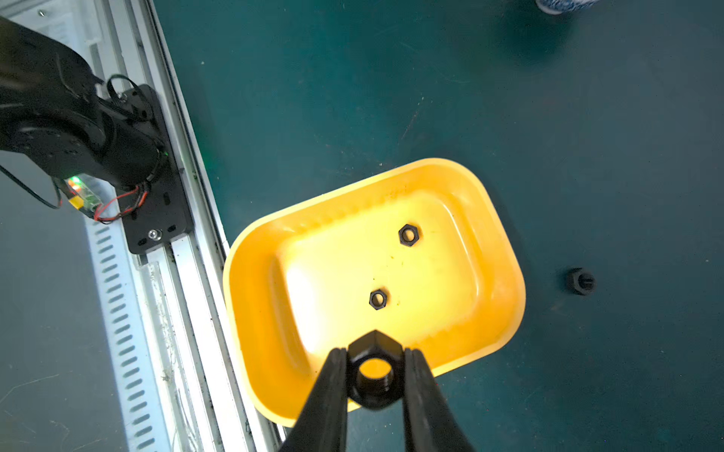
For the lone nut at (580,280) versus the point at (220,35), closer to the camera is the lone nut at (580,280).
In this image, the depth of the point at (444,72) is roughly 34.5 cm.
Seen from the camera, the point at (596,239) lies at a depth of 29.3 cm.
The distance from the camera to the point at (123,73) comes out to 35.3 cm.
